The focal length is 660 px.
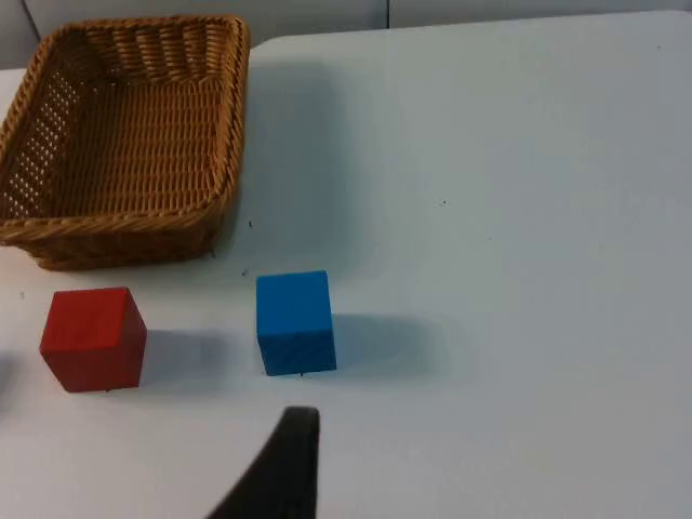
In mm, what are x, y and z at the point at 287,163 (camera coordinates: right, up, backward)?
(-53, 105, -600)

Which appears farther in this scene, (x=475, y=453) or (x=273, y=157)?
(x=273, y=157)

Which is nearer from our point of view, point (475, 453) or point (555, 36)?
point (475, 453)

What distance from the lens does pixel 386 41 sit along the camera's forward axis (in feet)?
2.379

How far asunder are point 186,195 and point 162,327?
13.3 cm

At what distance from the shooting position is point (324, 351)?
1.435 feet

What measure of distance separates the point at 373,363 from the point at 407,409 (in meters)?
0.041

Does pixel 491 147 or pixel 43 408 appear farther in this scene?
pixel 491 147

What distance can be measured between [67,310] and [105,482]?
0.113 m

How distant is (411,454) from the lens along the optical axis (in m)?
0.414

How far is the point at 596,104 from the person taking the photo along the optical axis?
63.7 cm

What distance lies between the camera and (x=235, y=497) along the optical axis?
0.085 meters

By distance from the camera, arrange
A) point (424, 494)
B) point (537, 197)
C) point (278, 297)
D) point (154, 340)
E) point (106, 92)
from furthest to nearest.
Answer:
point (106, 92), point (537, 197), point (154, 340), point (278, 297), point (424, 494)

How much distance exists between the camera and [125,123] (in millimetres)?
638

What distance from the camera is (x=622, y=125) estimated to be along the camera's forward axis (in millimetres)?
614

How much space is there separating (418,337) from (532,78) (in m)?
0.343

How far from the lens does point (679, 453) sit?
408 mm

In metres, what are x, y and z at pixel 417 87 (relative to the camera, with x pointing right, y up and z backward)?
(0.074, 0.193, -0.668)

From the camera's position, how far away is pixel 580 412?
42.8 centimetres

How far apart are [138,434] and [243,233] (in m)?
0.187

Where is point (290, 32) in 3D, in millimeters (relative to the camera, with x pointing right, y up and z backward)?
(-64, 289, -778)

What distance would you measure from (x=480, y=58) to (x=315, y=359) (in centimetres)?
41.4

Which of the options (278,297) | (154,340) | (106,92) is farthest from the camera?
(106,92)
